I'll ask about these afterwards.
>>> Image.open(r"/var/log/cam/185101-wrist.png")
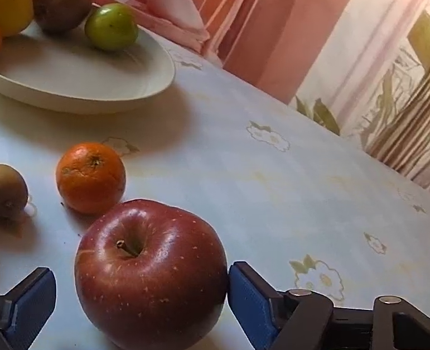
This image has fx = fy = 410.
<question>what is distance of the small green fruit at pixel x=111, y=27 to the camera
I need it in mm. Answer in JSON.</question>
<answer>{"answer_mm": 356}</answer>
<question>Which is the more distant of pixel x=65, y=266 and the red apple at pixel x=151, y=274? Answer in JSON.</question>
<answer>{"answer": "pixel x=65, y=266"}</answer>
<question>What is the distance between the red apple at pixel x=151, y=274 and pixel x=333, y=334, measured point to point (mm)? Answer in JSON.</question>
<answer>{"answer_mm": 56}</answer>
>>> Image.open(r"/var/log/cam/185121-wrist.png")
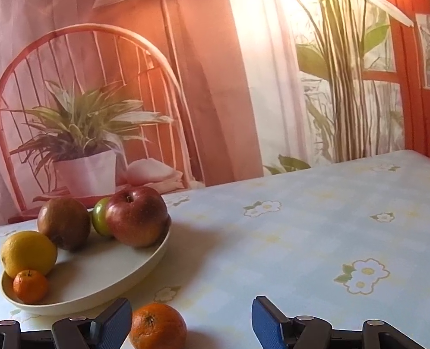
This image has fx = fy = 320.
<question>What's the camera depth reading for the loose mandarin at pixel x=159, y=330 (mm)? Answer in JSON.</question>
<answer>{"answer_mm": 182}</answer>
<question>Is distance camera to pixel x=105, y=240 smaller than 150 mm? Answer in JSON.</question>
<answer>{"answer": false}</answer>
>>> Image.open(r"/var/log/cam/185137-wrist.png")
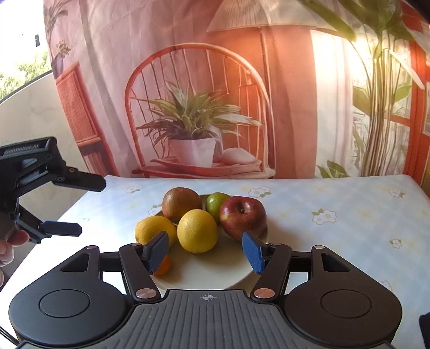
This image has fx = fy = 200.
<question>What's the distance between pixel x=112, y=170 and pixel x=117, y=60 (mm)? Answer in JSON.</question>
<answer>{"answer_mm": 408}</answer>
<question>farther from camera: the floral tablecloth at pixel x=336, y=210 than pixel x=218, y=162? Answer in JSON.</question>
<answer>{"answer": false}</answer>
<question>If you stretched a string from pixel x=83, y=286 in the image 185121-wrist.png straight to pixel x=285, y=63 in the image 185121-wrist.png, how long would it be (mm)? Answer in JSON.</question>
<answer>{"answer_mm": 468}</answer>
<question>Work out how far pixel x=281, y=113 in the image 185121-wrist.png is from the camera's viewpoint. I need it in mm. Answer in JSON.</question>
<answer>{"answer_mm": 566}</answer>
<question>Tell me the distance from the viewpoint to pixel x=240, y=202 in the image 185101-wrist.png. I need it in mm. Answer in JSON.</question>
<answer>{"answer_mm": 299}</answer>
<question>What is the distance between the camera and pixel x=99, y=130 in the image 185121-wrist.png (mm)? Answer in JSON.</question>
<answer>{"answer_mm": 575}</answer>
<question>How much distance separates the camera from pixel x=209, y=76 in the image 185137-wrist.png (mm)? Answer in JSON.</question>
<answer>{"answer_mm": 420}</answer>
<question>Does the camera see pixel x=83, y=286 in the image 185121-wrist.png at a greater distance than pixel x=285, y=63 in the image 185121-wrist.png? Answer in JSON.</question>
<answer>{"answer": false}</answer>
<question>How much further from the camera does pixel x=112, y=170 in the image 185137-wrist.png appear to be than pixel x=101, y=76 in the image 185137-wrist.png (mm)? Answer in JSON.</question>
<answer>{"answer_mm": 221}</answer>
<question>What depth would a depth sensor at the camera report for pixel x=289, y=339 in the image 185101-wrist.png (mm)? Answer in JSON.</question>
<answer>{"answer_mm": 78}</answer>
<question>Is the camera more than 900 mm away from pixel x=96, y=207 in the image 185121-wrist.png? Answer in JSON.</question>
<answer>{"answer": false}</answer>
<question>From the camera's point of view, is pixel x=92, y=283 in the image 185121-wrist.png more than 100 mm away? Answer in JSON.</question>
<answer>{"answer": true}</answer>
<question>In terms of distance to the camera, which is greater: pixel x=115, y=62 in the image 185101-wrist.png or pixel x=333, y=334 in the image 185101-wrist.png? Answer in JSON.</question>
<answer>{"answer": "pixel x=115, y=62 in the image 185101-wrist.png"}</answer>
